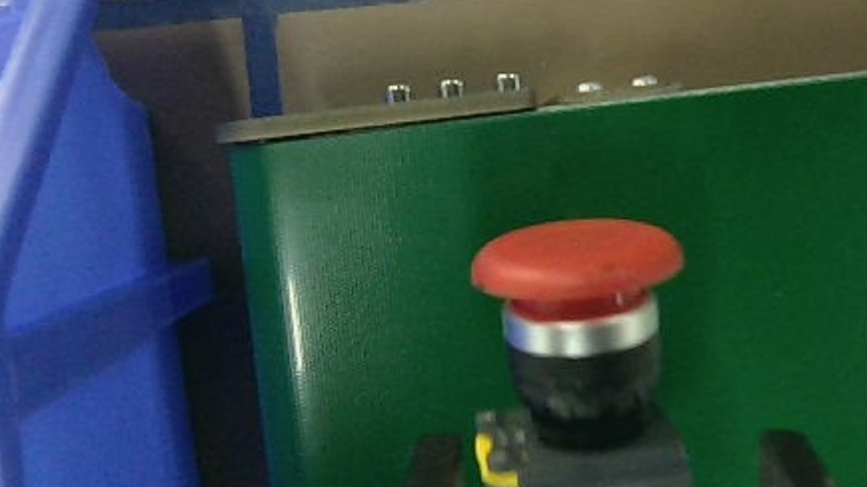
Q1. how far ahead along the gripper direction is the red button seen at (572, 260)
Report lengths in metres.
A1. 0.024 metres.

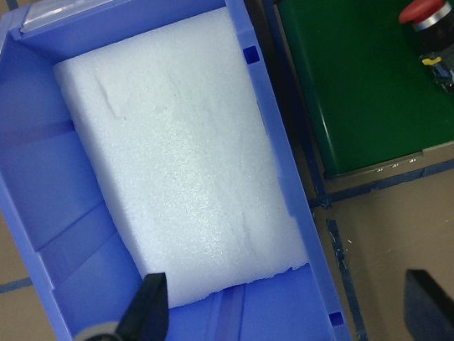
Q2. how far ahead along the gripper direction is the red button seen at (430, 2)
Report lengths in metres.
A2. 0.132 metres.

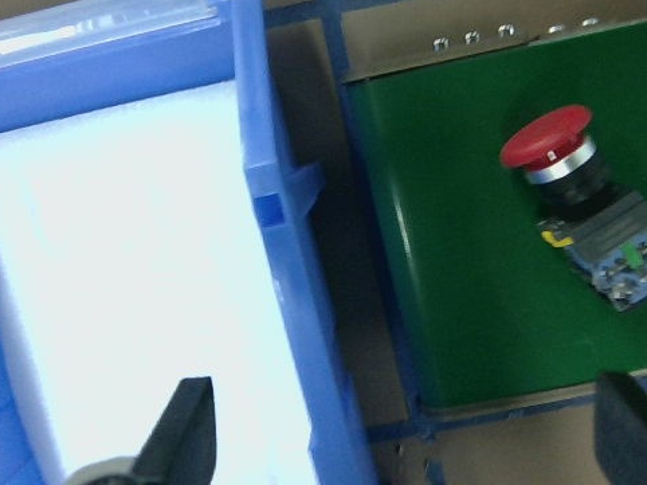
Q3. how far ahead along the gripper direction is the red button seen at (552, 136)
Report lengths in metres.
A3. 0.095 metres.

